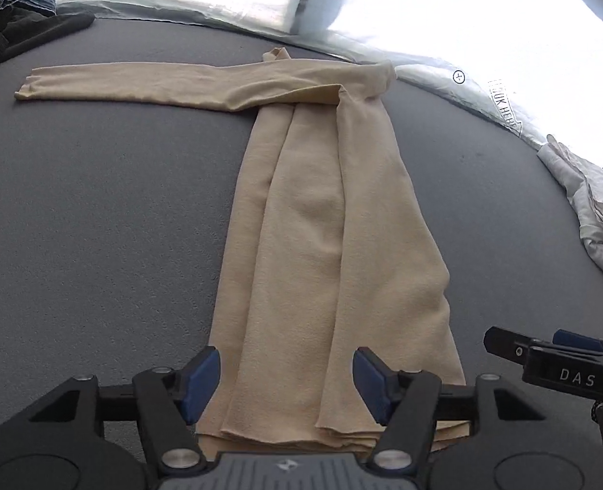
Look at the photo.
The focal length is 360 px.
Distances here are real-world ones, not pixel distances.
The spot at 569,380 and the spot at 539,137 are 0.728 m apart.
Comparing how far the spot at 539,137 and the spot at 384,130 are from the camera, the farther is the spot at 539,137.
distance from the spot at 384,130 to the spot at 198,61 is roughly 0.272 m
